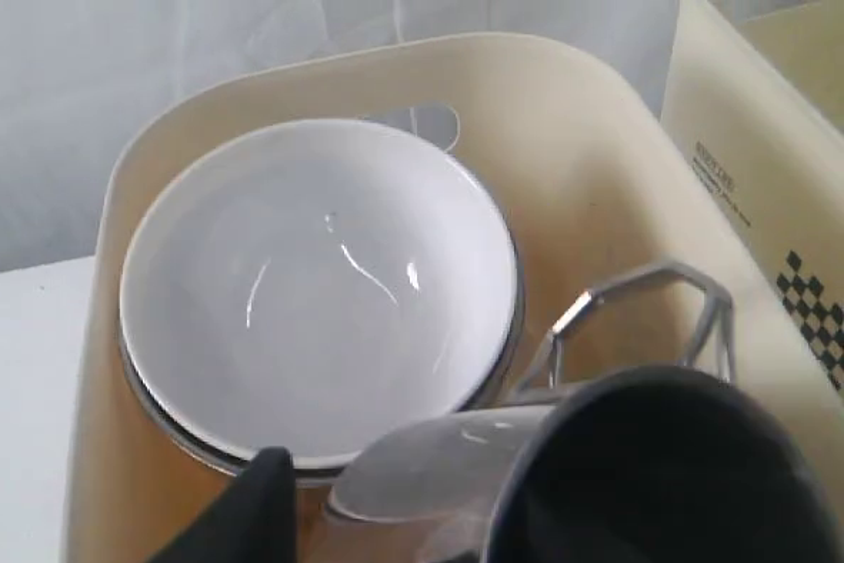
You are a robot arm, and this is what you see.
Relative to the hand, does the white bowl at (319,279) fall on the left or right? Left
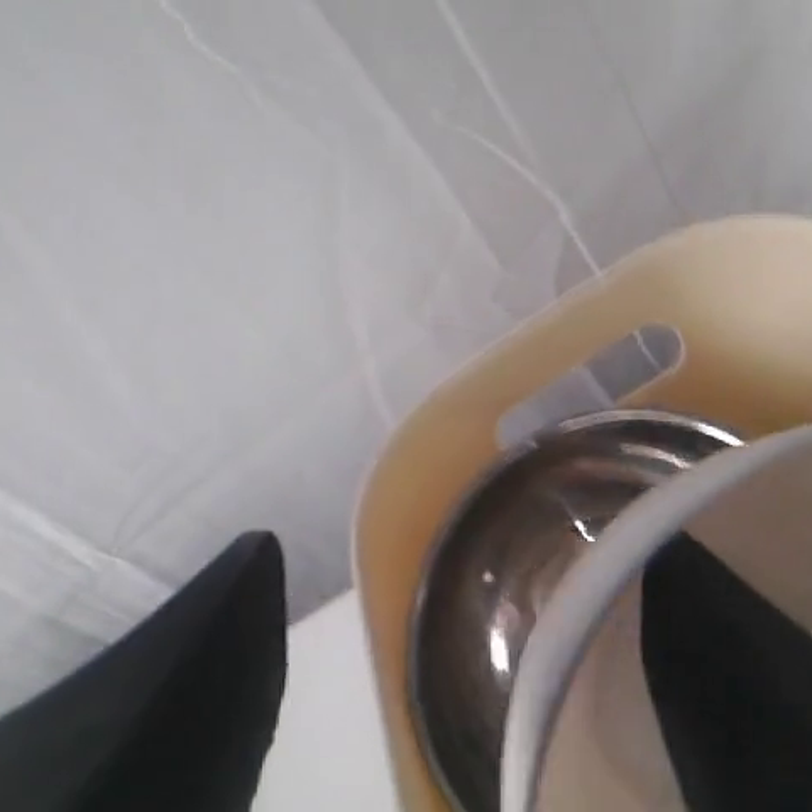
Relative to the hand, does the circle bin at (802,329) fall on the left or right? Right
